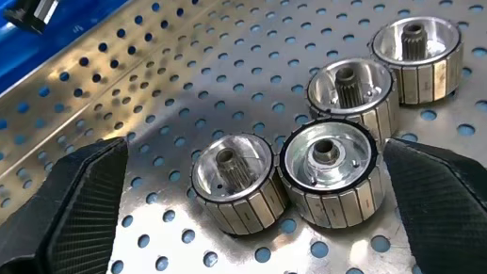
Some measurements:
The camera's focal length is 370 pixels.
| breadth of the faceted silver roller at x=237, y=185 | 31 millimetres |
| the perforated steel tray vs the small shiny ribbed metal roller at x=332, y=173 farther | The perforated steel tray |
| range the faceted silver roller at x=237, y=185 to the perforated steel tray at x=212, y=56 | 116 millimetres |
